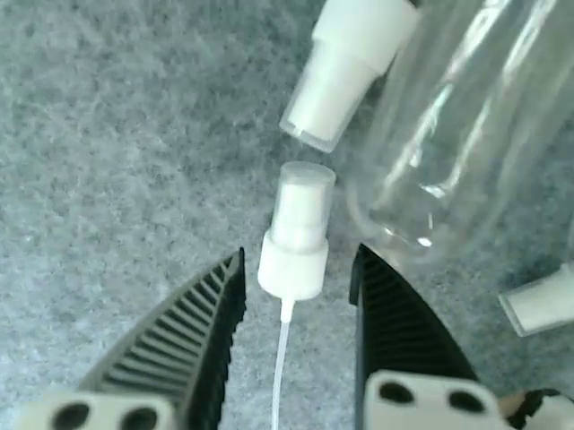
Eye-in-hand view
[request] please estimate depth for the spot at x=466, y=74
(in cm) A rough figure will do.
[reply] About 13 centimetres
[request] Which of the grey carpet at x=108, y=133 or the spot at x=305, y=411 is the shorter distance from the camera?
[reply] The grey carpet at x=108, y=133
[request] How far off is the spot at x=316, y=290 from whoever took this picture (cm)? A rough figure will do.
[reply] About 13 centimetres
